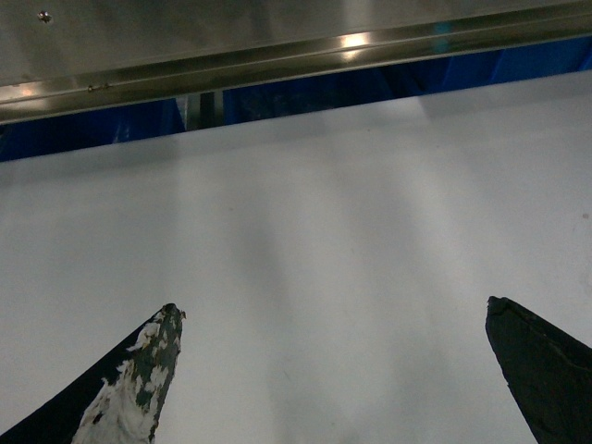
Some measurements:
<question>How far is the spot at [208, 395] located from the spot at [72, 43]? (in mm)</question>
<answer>256</answer>
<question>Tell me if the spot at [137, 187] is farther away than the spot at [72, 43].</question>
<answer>yes</answer>
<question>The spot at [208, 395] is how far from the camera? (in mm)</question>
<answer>267</answer>
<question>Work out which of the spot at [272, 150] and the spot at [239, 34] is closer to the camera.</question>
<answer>spot at [239, 34]</answer>
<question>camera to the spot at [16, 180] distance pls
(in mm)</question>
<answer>362</answer>
